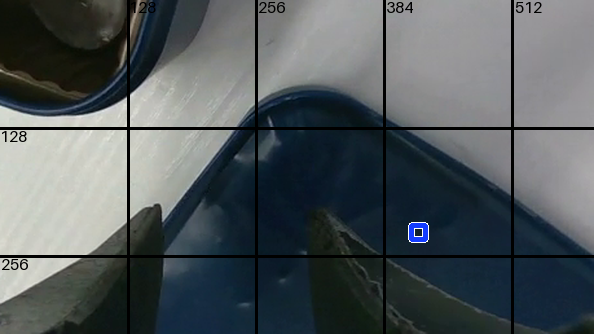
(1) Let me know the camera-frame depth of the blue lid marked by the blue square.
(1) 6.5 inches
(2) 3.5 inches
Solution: 1
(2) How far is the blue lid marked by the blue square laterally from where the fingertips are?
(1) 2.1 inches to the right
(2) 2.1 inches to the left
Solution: 1
